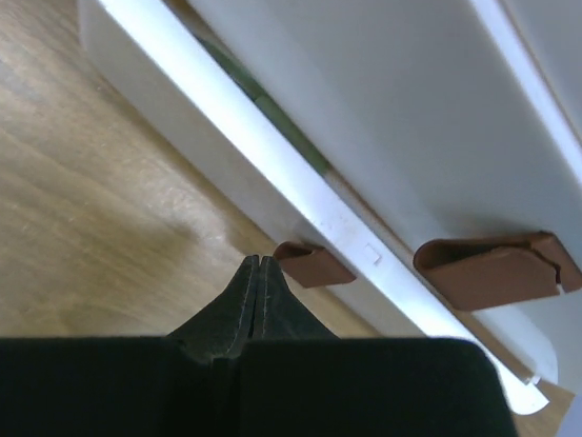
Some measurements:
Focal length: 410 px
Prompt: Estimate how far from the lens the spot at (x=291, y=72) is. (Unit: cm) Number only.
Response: 10.6

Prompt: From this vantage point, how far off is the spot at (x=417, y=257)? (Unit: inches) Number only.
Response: 4.6

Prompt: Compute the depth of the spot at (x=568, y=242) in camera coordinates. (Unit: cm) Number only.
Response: 9.1

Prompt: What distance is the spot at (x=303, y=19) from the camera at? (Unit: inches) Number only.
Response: 3.4

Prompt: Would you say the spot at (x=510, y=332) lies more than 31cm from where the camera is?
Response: No

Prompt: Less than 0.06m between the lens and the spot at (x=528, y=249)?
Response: No

